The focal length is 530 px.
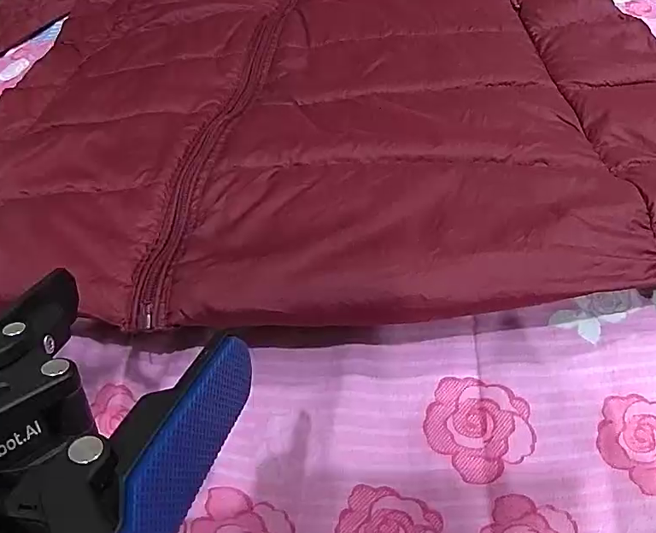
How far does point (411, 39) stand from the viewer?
30.4cm

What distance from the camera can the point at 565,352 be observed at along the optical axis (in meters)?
0.20

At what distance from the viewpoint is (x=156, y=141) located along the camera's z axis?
0.930 feet

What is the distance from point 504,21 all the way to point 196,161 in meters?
0.22

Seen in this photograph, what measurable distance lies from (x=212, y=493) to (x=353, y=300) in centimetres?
10.0

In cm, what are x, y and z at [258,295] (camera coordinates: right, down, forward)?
(-2.9, 1.2, 21.5)

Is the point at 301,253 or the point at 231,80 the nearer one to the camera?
the point at 301,253

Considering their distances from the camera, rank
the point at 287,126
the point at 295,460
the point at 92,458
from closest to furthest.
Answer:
1. the point at 92,458
2. the point at 295,460
3. the point at 287,126

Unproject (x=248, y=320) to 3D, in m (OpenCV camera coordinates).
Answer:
(-0.033, 0.023, 0.217)

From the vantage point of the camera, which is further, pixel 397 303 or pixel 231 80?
pixel 231 80

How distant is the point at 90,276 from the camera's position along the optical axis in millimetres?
230

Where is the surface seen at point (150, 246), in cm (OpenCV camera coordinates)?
(-8.5, -0.7, 24.1)

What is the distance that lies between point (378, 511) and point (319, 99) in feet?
0.69

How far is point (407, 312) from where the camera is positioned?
0.20m

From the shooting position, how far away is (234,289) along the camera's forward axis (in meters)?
0.22

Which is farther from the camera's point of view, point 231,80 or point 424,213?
point 231,80

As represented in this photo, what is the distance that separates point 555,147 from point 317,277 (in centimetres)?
13.1

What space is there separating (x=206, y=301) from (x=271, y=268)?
31 mm

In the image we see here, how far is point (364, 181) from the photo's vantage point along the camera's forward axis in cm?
23.8

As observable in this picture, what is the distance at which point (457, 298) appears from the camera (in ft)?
0.65

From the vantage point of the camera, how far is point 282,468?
200mm

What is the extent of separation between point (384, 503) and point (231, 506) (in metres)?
0.06

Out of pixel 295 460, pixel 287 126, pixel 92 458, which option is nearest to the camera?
pixel 92 458
